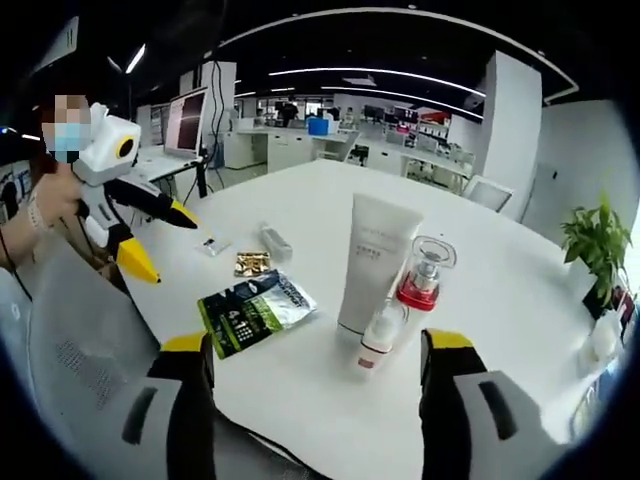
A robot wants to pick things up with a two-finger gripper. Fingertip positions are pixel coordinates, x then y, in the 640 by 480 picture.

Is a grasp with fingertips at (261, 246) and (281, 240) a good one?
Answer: Yes

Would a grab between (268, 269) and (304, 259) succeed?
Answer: No

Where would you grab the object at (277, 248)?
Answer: [[261, 256], [289, 241]]

